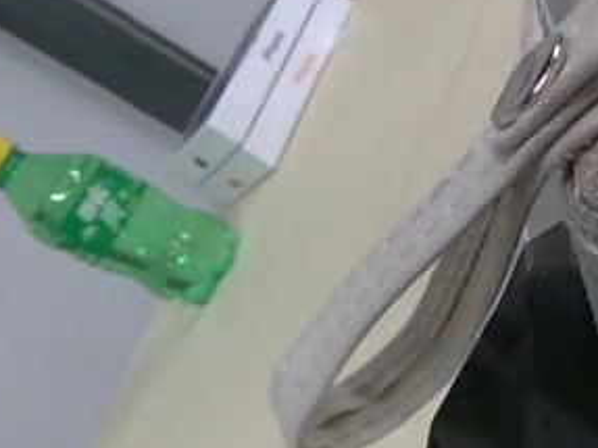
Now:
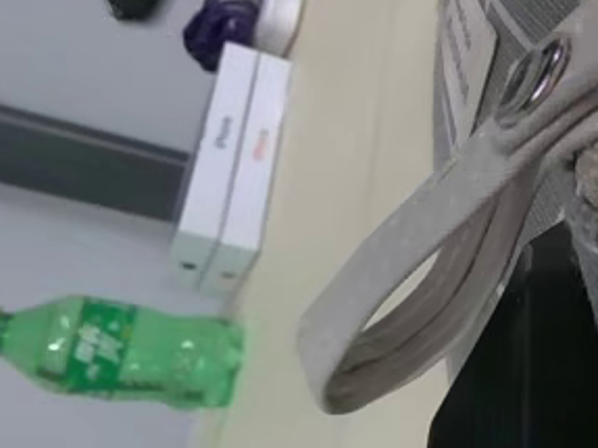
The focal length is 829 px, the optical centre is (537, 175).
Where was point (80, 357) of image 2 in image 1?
[81, 214]
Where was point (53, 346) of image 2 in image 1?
[57, 197]
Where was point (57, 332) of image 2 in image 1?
[65, 184]
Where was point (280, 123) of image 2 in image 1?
[327, 55]
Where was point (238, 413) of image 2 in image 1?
[213, 316]
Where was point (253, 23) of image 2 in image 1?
out of view
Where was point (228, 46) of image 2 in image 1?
out of view
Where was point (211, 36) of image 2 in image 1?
out of view
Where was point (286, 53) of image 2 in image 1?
out of view
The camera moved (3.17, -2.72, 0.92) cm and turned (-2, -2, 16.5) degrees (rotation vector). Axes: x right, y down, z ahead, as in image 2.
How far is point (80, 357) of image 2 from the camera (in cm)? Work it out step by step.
Same point in image 1: (81, 214)
Lens distortion: too large to triangulate
Depth by eye ≈ 46.2 cm
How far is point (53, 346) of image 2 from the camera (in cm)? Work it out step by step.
Same point in image 1: (57, 197)
Lens distortion: too large to triangulate
Depth by eye ≈ 46.0 cm
